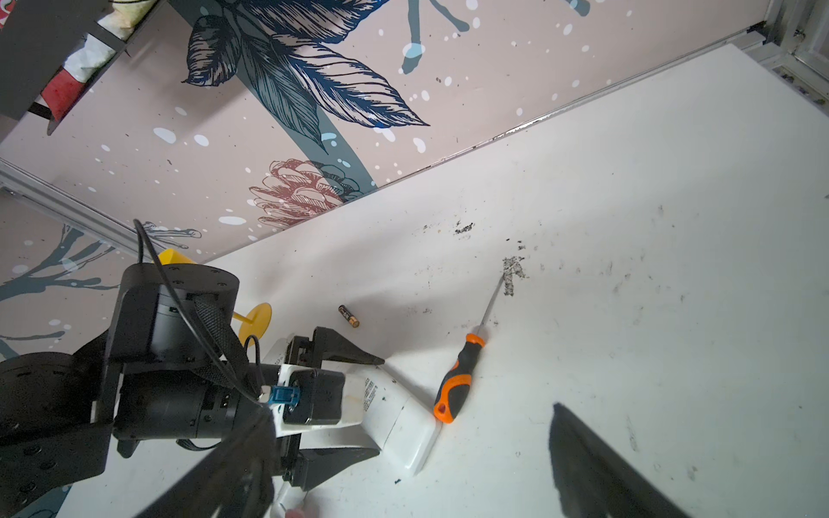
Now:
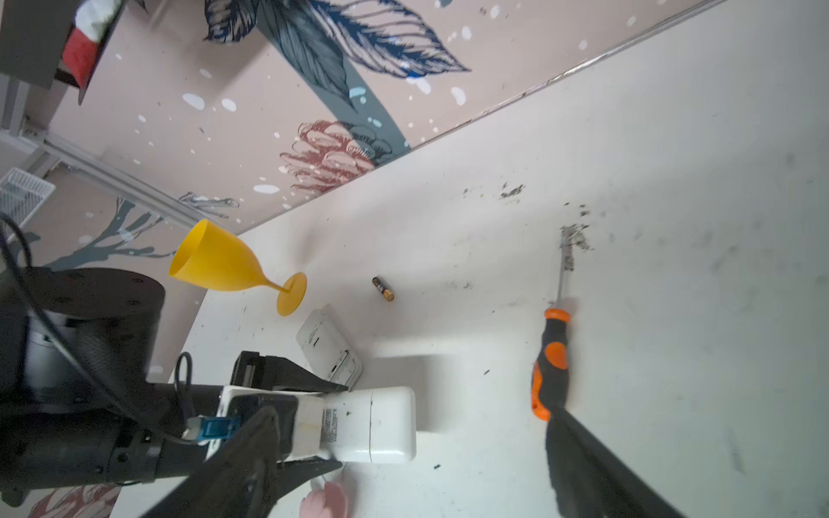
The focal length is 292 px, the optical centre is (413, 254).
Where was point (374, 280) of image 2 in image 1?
[341, 308]
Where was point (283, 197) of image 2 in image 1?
[249, 229]
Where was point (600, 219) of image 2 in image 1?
[533, 252]
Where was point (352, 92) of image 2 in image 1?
[324, 136]
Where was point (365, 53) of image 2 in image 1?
[337, 105]
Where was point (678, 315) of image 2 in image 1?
[591, 329]
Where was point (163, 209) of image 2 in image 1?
[115, 238]
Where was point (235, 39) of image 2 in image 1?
[214, 84]
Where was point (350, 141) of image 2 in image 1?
[320, 179]
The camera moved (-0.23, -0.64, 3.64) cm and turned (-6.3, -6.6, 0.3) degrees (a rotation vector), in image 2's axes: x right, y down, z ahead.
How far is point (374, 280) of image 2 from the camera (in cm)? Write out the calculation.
Match in image 1: (341, 308)
Lens distortion: small
Corrected for the turn = (341, 308) rotated by (6.3, 6.6, -0.3) degrees = (377, 275)
Shift in y = 275 - 280 = -5 px, too small to triangulate
Depth ≈ 38.7 cm
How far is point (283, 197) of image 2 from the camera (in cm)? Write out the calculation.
Match in image 1: (249, 229)
Lens distortion: small
Corrected for the turn = (249, 229) rotated by (6.3, 6.6, -0.3) degrees = (289, 199)
Shift in x = 289 - 283 = 6 px, too small to triangulate
Depth ≈ 69.2 cm
